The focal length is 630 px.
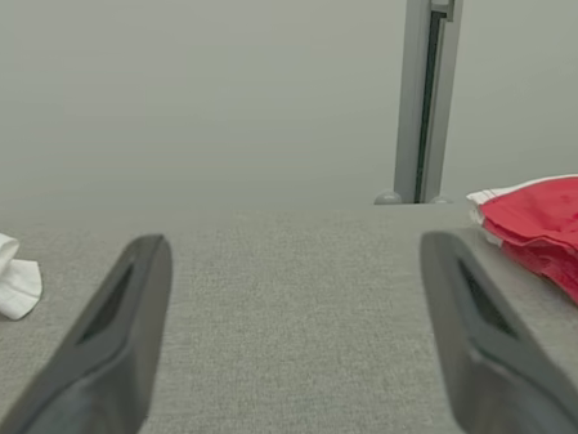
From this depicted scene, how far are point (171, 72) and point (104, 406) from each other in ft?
2.438

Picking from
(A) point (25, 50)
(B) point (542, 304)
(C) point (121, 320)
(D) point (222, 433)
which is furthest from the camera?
(A) point (25, 50)

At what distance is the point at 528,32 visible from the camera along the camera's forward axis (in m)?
0.760

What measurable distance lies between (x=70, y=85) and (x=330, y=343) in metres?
0.582

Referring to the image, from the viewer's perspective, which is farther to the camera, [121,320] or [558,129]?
[558,129]

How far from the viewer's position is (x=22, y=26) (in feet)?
2.451

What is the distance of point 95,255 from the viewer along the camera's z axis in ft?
1.428

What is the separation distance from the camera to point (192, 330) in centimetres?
34.8

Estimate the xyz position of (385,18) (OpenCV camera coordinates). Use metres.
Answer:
(0.118, -0.244, 0.763)

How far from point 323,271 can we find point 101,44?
19.54 inches

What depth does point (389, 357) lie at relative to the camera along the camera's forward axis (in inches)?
12.60

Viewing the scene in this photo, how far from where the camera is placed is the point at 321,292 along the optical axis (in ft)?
1.249

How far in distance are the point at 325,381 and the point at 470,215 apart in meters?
0.234

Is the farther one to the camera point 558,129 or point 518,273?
point 558,129

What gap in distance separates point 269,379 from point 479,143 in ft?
1.985

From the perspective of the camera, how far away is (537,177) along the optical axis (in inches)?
32.86

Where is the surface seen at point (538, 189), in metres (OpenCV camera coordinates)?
(0.170, -0.019, 0.421)

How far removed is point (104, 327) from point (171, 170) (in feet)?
2.517

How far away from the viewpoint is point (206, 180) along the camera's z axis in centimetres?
84.6

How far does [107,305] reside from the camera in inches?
3.47

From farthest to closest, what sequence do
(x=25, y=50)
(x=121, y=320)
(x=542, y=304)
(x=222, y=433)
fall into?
(x=25, y=50) > (x=542, y=304) > (x=222, y=433) > (x=121, y=320)

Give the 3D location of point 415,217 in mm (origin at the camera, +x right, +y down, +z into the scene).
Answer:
(100, 0, 496)

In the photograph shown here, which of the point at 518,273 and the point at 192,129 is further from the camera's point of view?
the point at 192,129
